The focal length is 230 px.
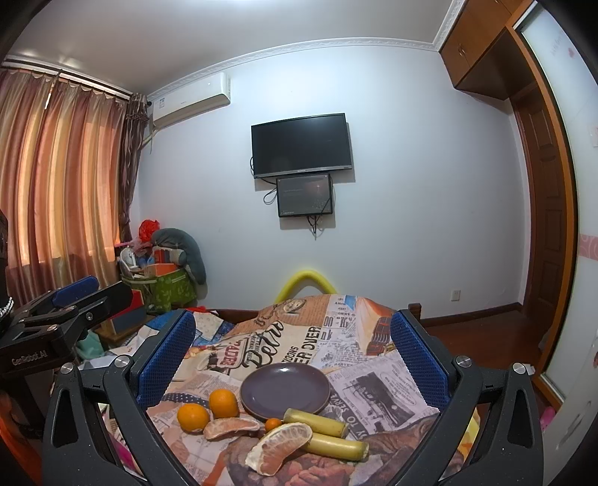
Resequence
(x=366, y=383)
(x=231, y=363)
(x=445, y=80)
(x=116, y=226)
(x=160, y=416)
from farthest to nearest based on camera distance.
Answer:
(x=116, y=226)
(x=445, y=80)
(x=231, y=363)
(x=366, y=383)
(x=160, y=416)

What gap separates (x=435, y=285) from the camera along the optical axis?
1.576 meters

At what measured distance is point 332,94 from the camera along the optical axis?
1.518 meters

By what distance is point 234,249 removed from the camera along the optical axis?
72.63 inches

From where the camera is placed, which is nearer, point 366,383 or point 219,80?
point 366,383

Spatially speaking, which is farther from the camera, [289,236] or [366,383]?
[289,236]

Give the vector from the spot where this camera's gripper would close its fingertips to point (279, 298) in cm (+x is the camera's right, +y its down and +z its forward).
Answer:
(-10.3, 36.4, 166.5)

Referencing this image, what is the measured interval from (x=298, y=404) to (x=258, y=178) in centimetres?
158.0

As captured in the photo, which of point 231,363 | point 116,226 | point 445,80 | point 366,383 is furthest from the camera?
point 116,226

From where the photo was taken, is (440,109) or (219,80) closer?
(440,109)

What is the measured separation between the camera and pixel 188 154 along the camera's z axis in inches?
72.08

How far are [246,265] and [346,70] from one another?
6.020 feet

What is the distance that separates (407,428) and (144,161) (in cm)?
272.7

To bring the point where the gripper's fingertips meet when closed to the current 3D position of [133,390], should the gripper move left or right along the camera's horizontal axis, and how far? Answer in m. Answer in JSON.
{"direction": "left", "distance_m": 0.058}

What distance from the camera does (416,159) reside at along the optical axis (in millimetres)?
1473

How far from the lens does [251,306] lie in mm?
1884

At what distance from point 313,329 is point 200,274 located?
1371mm

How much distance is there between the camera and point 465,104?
50.18 inches

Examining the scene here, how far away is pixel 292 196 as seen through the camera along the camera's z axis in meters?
1.621

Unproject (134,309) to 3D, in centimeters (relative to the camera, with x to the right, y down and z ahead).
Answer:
(-89.2, 34.7, 105.6)

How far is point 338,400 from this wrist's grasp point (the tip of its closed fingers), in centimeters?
39.7

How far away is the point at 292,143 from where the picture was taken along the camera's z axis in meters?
1.571

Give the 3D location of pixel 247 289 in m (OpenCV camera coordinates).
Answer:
(-0.369, 0.339, 1.869)

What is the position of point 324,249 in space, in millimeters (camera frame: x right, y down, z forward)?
(242, 11, 1708)

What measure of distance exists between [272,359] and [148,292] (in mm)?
1436

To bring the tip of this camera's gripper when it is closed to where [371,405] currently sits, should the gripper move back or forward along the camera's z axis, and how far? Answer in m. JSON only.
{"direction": "forward", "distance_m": 0.234}

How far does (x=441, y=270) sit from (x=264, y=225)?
145.3cm
